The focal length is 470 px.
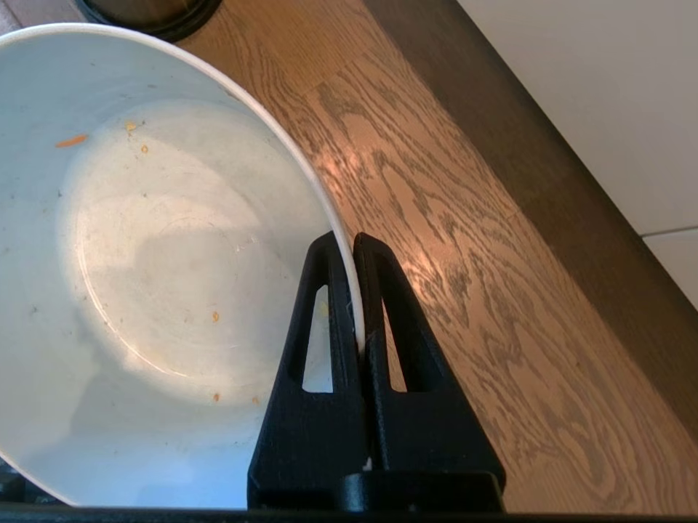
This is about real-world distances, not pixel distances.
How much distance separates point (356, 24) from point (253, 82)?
0.558 feet

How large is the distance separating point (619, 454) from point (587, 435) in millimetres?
50

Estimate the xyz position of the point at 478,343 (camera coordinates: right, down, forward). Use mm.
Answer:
(174, 112, 653)

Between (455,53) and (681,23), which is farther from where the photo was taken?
(455,53)

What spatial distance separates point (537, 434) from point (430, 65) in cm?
53.4

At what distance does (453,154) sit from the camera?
66.6cm

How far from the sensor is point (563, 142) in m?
0.676

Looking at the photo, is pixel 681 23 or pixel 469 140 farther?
pixel 469 140

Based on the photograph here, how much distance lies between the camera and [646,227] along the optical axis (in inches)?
21.19

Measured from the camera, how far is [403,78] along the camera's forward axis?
669mm

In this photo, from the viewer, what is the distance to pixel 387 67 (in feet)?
2.193

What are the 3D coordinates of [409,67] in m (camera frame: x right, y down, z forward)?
(0.084, -0.276, 0.670)

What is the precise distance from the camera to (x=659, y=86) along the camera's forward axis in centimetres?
41.0

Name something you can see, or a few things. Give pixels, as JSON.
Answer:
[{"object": "dish", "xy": [85, 277]}]

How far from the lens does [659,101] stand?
42.0 cm

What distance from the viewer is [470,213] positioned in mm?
662
